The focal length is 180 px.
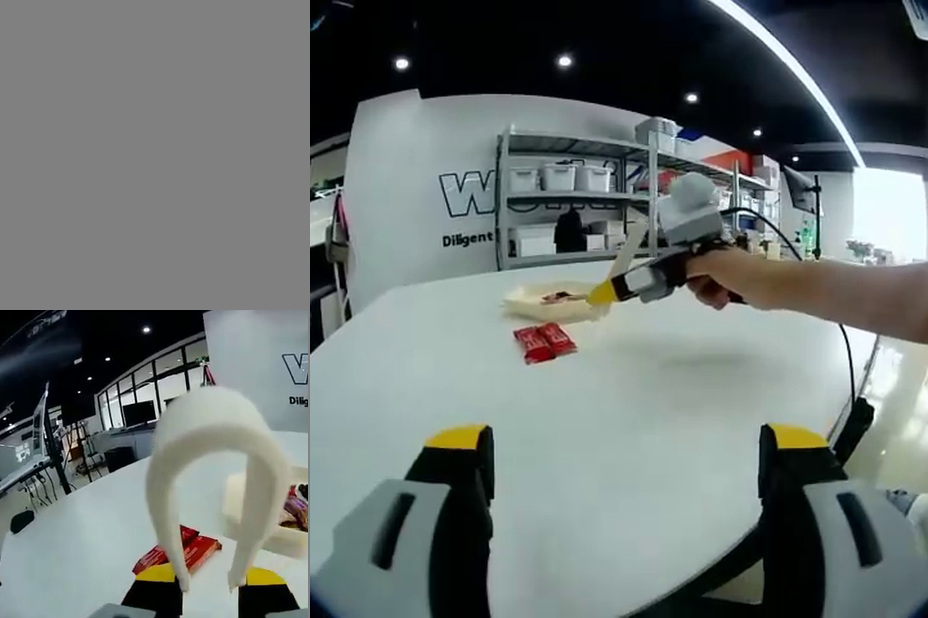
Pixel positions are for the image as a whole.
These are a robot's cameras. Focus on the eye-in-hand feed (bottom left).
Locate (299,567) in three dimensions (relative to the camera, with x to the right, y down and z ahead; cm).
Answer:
(14.8, 11.2, 12.2)

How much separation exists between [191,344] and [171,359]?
1.955 feet

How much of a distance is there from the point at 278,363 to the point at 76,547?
2583 millimetres

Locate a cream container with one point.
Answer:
[254, 525]

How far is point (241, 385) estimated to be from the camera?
2.15 metres

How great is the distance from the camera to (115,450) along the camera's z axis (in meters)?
2.58

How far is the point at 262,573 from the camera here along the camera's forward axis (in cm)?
7.2

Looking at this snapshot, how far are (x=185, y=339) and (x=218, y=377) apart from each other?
4.983 feet

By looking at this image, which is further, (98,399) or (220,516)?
(98,399)

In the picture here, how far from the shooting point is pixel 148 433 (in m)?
2.19

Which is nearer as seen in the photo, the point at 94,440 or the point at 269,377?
the point at 269,377

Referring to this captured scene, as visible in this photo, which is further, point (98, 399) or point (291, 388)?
point (98, 399)

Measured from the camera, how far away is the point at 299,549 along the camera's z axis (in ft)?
0.47

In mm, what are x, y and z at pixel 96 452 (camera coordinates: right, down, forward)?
(-1528, -322, 4620)

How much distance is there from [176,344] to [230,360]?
1660mm

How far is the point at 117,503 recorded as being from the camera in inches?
15.31

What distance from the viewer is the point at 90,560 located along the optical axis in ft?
0.77

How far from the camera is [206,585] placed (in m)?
0.15
